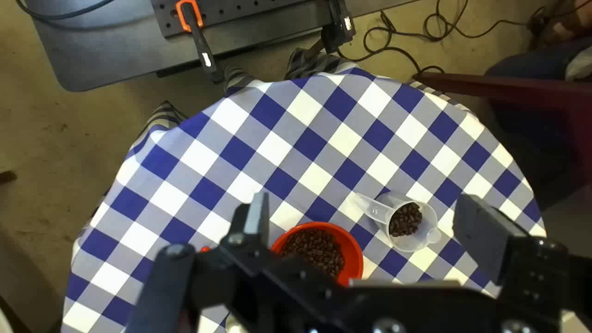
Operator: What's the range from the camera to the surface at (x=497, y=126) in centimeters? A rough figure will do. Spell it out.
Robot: One hundred forty-three centimetres
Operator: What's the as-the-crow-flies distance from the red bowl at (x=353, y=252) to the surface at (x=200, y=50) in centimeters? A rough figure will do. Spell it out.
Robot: Thirty-nine centimetres
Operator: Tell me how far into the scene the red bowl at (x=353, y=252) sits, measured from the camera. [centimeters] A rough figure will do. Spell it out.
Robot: Fifty-seven centimetres
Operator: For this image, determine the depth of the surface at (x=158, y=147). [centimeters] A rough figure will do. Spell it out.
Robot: Fifty-two centimetres
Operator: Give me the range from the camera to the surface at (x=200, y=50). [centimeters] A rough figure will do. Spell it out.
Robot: Forty-eight centimetres
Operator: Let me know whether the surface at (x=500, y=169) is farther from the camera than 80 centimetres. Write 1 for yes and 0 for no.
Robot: 0
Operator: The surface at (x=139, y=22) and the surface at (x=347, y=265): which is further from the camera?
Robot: The surface at (x=347, y=265)
